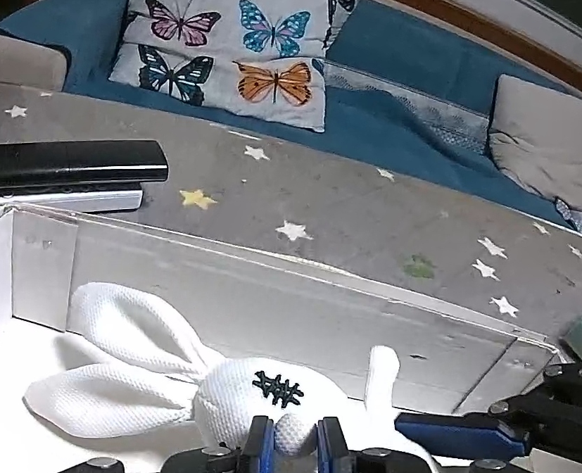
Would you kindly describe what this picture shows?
A gripper reaches toward a white long-eared soft toy lying in a white box, with a grey star-patterned surface and cushions on blue upholstery behind it.
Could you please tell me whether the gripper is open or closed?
Partly open
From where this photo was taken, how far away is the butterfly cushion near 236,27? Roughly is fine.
53 inches
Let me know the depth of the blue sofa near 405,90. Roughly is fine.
67 inches
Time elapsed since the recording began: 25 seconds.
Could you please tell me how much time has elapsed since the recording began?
25 seconds have elapsed since the recording began.
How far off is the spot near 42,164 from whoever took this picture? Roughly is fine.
11 inches
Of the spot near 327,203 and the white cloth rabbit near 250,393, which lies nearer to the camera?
the white cloth rabbit
